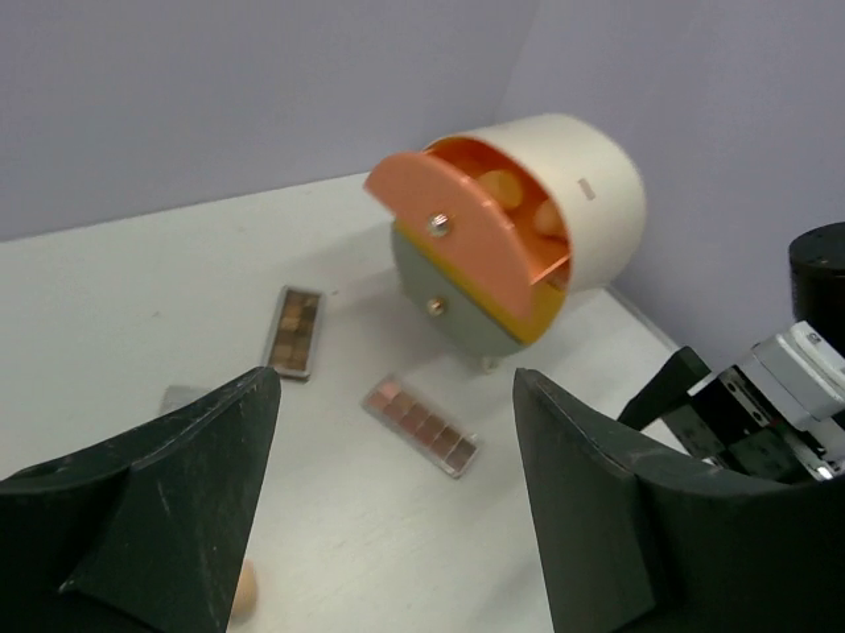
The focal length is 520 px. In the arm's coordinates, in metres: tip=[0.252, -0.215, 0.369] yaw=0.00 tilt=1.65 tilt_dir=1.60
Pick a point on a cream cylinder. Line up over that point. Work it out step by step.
Cream cylinder: at (590, 178)
Spot straight below the gripper: below the picture
Gap right in the picture ~ 0.199 m
Gap up in the picture ~ 0.349 m
Picture right, in the arm's axes = (cos(yaw), sin(yaw)) = (cos(0.00), sin(0.00)) = (1.000, 0.000)
Picture up, in the arm's axes = (-sin(yaw), cos(yaw)) = (0.000, 1.000)
Move = gap right * picture right + gap up * picture up = 0.199 * (1.000, 0.000) + 0.349 * (0.000, 1.000) = (0.199, 0.349) m
New position = tip + move = (0.252, -0.215) + (0.199, 0.349) = (0.451, 0.134) m
Distance to move = sqrt(0.199**2 + 0.349**2) = 0.402 m
Lined up before the move (within 0.02 m)? 0.402 >= 0.02, so no
